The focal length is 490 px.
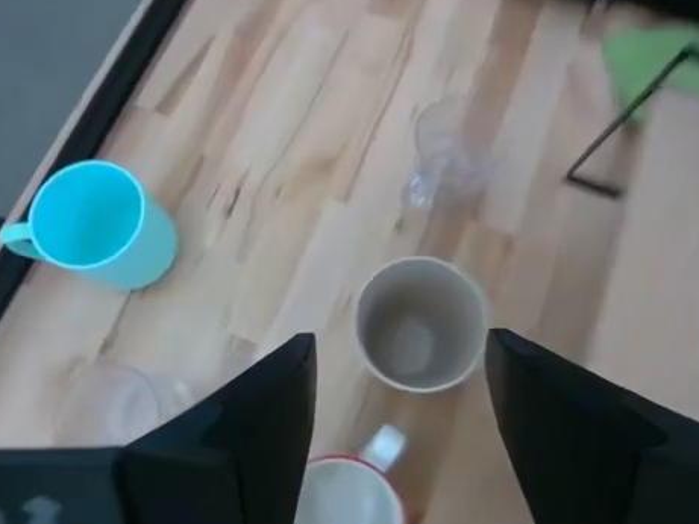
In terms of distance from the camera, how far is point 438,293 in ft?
1.171

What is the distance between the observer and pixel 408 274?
336 millimetres

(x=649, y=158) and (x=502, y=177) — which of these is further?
(x=502, y=177)

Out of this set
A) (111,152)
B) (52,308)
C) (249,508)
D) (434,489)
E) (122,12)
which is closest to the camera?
(249,508)

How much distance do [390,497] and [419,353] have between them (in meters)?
0.146

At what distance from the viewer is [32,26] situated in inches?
59.12

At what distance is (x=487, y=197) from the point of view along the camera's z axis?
463 mm

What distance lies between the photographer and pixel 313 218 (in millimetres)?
458

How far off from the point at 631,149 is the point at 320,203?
1.007ft

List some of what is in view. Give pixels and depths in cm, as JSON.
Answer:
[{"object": "beige mug", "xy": [423, 323], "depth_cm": 42.7}, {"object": "white mug", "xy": [349, 509], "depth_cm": 29.8}]

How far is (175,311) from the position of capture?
17.10 inches

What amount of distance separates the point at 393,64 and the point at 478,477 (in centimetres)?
39.8

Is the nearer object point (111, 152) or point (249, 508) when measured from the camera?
point (249, 508)

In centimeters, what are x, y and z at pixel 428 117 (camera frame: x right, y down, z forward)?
(7.8, -14.3, 48.6)

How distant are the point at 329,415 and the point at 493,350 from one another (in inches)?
13.02

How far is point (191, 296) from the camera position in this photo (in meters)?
0.438

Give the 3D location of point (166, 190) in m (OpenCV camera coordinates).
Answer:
(-0.174, -0.068, 0.466)

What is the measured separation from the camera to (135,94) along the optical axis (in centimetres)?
49.5
